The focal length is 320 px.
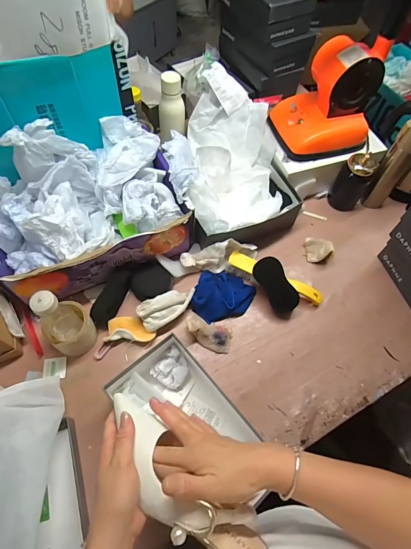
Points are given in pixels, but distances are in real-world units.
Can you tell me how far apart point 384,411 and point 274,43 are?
1.105 m

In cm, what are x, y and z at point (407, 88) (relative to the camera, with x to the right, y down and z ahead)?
(62.3, -57.3, 99.5)

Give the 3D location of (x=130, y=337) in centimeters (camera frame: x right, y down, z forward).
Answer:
(-15.6, 13.1, 66.9)

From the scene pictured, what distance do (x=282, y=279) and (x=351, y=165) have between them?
1.090ft

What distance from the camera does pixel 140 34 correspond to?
79.47 inches

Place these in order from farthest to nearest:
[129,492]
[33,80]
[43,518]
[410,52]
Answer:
[410,52] > [33,80] > [43,518] > [129,492]

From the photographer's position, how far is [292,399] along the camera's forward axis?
64.0cm

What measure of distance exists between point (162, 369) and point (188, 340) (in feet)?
0.322

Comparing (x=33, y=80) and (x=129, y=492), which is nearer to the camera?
(x=129, y=492)

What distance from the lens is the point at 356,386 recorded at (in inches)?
25.70

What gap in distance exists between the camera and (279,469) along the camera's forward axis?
346mm

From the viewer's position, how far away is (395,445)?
0.865 meters

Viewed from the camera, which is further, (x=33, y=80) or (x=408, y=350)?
(x=408, y=350)

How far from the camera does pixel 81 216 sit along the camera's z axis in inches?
26.28

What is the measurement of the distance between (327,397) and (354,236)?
0.405 meters

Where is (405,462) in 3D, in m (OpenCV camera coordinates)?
(0.521, 0.488, 0.842)

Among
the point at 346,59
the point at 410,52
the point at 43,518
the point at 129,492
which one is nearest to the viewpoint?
the point at 129,492

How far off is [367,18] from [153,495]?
72.05 inches

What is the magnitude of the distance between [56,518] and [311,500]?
44.2 cm

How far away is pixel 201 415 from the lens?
0.617 metres

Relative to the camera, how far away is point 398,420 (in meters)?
0.963

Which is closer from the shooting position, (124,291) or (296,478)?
(296,478)

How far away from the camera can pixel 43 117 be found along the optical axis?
65.6 cm
